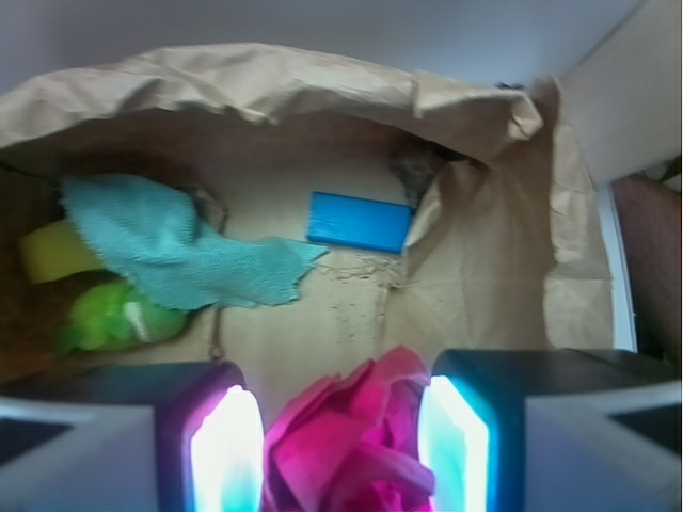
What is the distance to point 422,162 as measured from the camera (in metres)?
0.207

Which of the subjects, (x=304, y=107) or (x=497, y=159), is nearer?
(x=304, y=107)

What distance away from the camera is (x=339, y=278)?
0.236m

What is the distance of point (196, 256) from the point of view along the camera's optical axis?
184 millimetres

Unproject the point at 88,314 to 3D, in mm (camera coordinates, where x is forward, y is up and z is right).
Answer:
(192, -30, -133)

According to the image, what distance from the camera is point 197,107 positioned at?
0.123m

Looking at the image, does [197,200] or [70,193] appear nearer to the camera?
[70,193]

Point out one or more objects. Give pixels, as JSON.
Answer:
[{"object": "red paper", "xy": [356, 443]}]

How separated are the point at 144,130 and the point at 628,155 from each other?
0.272 metres

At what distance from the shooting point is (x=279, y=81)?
0.408 ft

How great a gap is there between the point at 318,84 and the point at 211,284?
126mm

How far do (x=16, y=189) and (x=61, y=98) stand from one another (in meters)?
0.109

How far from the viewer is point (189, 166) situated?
0.767ft

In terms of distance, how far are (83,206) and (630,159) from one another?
0.937 ft

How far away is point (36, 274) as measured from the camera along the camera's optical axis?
17.8 cm

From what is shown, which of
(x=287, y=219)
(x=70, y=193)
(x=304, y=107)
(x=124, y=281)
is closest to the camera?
(x=304, y=107)

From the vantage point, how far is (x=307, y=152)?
0.764 feet

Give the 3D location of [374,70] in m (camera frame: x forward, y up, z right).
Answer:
(0.122, 0.067, 0.018)
